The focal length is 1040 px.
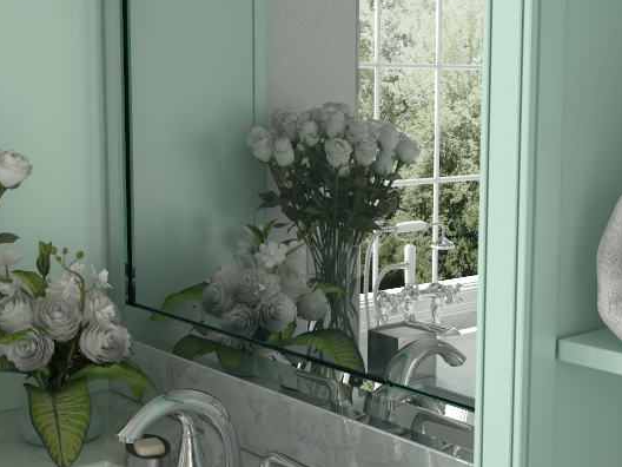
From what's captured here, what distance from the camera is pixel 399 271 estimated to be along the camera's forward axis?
5.30ft

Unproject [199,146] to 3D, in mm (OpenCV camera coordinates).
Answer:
(-216, -168, 2013)

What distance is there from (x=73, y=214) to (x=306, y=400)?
750 millimetres

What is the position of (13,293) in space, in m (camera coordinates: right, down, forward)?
(-0.56, 0.11, 1.95)

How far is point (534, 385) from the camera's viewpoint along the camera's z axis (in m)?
0.90

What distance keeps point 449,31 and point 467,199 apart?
24cm

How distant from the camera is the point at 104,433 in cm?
205

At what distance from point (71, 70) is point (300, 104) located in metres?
0.67

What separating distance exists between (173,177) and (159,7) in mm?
342

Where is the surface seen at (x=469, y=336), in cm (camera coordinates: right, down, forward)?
(23, 15, 152)

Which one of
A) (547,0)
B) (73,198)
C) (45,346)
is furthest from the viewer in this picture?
(73,198)

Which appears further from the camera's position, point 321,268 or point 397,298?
point 321,268

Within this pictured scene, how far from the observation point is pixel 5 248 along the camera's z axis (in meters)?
2.15

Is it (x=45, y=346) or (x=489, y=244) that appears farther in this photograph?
(x=45, y=346)

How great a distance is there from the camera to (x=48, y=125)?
86.0 inches

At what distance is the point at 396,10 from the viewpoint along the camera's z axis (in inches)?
61.9

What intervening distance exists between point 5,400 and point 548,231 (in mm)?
1591

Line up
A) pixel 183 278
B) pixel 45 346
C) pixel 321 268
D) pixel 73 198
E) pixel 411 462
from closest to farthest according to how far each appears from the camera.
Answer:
pixel 411 462 → pixel 321 268 → pixel 45 346 → pixel 183 278 → pixel 73 198

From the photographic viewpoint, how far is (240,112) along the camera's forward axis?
1900 millimetres

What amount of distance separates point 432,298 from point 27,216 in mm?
996

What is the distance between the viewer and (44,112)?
218 cm

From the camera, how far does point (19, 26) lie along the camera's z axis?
2120mm

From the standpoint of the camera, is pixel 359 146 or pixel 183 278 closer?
pixel 359 146
